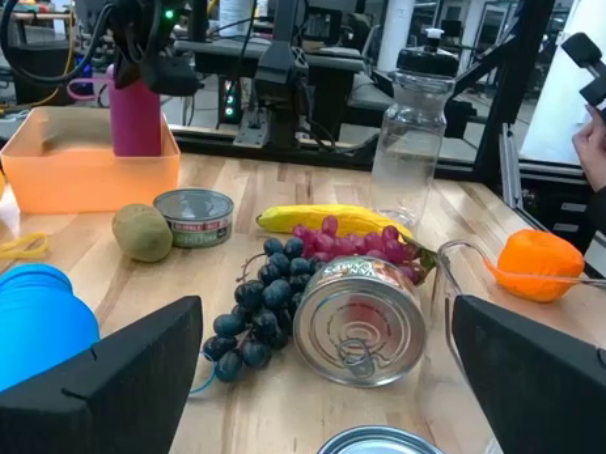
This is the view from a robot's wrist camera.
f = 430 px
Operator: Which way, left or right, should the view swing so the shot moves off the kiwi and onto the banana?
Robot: right
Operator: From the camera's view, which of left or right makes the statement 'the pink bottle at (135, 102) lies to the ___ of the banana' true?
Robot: left
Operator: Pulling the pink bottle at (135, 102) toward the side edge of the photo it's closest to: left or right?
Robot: left
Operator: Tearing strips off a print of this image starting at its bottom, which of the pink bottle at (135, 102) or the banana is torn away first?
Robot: the banana
